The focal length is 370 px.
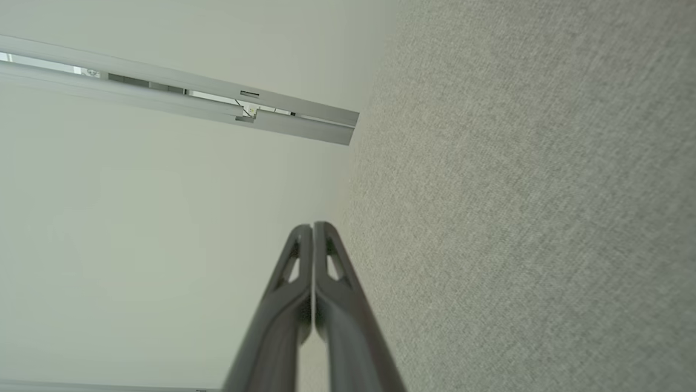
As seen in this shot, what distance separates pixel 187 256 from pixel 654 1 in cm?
91.4

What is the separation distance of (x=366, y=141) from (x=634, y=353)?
28.2 centimetres

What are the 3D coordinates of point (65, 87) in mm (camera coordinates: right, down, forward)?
(-517, -201, 608)

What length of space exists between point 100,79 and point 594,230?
0.753 m

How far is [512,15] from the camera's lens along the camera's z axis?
0.211 meters

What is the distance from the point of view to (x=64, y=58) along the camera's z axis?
588 millimetres

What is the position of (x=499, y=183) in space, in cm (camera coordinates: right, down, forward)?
(7.7, -0.6, 19.9)

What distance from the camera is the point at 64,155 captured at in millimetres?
676

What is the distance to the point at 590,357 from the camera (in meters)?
0.147

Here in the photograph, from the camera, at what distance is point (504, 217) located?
7.57 inches

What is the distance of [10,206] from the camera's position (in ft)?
2.310

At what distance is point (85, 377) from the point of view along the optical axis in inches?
41.12

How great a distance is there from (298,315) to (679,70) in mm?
151

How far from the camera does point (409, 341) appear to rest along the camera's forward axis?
248 millimetres

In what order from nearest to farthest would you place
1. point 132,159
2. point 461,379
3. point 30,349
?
point 461,379, point 132,159, point 30,349

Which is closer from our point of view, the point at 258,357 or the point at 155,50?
the point at 258,357

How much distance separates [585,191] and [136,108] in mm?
727

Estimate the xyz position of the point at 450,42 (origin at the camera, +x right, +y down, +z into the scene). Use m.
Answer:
(0.069, -0.105, 0.264)

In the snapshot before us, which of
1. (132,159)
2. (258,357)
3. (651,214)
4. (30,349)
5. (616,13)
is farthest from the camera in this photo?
(30,349)

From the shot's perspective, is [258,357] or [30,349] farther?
[30,349]

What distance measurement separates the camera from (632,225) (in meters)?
0.141

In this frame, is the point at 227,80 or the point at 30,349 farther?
the point at 30,349

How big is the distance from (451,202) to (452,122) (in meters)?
0.053
